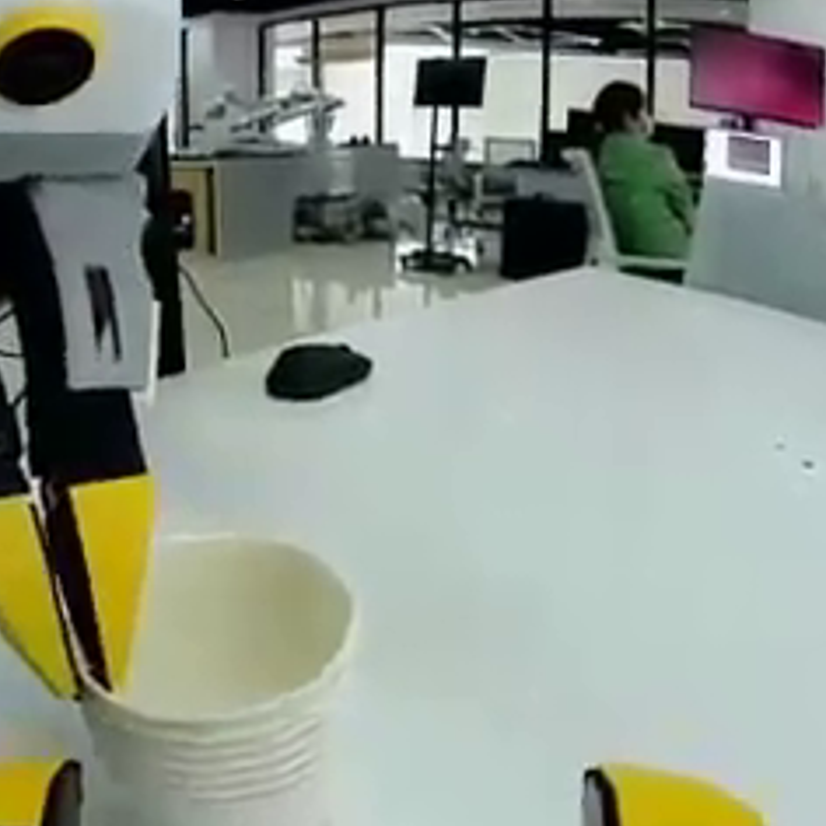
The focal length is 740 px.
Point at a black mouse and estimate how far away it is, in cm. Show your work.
Location: (309, 372)
Endpoints: (267, 372), (369, 372)
Apparent size = 369 − 267 = 102 px
Actual size ≈ 9.1 cm
Depth = focal length × actual size / apparent size = 740 × 9.1 / 102 = 66.0 cm
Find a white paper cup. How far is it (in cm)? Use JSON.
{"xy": [208, 733], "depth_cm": 14.9}
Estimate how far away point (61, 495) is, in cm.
16.6
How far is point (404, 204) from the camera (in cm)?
531.0
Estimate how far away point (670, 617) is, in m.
0.345
